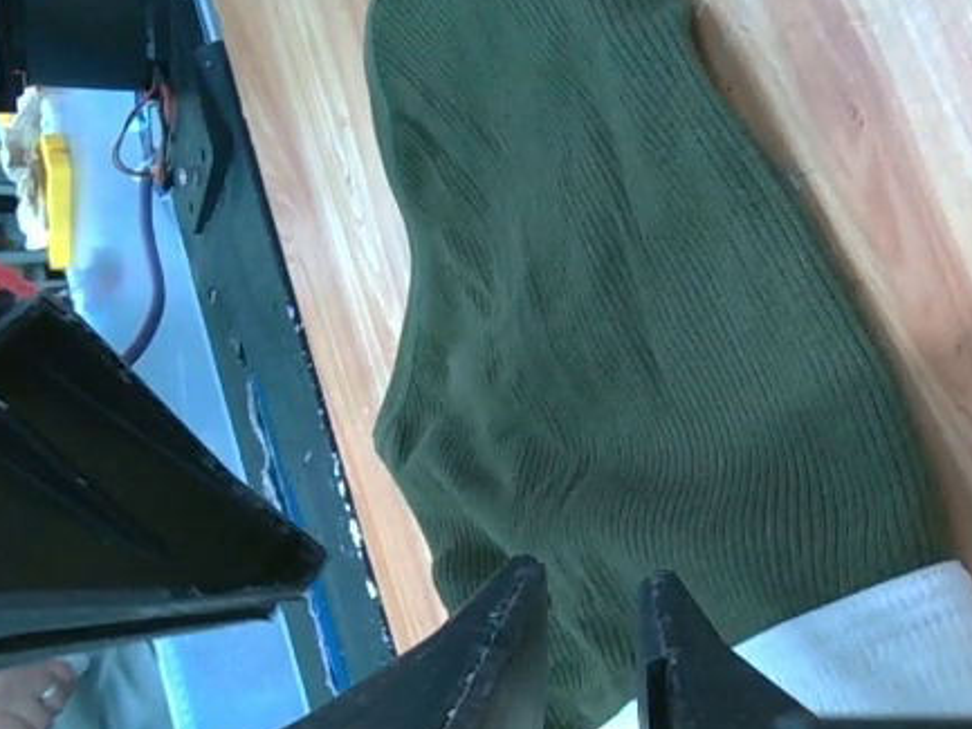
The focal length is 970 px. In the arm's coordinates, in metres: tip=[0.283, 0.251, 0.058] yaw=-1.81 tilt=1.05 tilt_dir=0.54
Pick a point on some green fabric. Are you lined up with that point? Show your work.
Green fabric: at (647, 418)
Where the gripper would land if it went straight down: (745, 543)
Gap right in the picture ≈ -0.034 m
Gap up in the picture ≈ 0.017 m
Picture right, in the arm's axes = (cos(yaw), sin(yaw)) = (cos(-1.81), sin(-1.81)) = (-0.237, -0.972)
Picture up, in the arm's axes = (-sin(yaw), cos(yaw)) = (0.972, -0.237)
Move = gap right × picture right + gap up × picture up = -0.034 × (-0.237, -0.972) + 0.017 × (0.972, -0.237) = (0.025, 0.029) m
Target = tip + move = (0.283, 0.251) + (0.025, 0.029) = (0.308, 0.280) m
Distance to move = √(0.025² + 0.029²) = 0.038 m
Lined up (within 0.02 m)? 0.038 ≥ 0.02, so no
